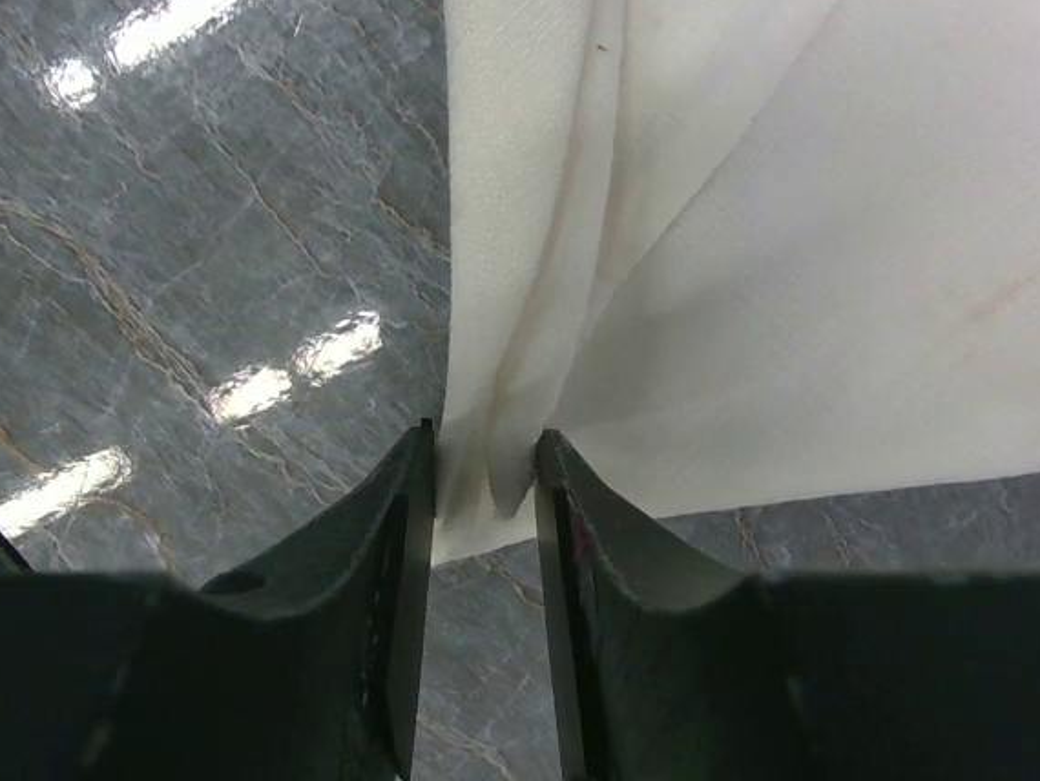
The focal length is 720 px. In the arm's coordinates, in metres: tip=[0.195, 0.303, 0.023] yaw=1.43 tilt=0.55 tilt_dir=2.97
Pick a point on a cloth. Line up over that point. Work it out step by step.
Cloth: at (765, 143)
Spot straight below the gripper: (483, 435)
Error right in the image ~ 0.055 m
Error up in the image ~ 0.060 m
Image right, in the arm's axes = (cos(yaw), sin(yaw)) = (cos(1.43), sin(1.43)) = (0.140, 0.990)
Image up, in the arm's axes = (-sin(yaw), cos(yaw)) = (-0.990, 0.140)
Move = error right * image right + error up * image up = 0.055 * (0.140, 0.990) + 0.060 * (-0.990, 0.140) = (-0.052, 0.063) m
Target = tip + move = (0.195, 0.303) + (-0.052, 0.063) = (0.143, 0.366) m
Length of the move = sqrt((-0.052)**2 + 0.063**2) = 0.082 m
Lined up before the move (within 0.02 m)? 0.082 >= 0.02, so no
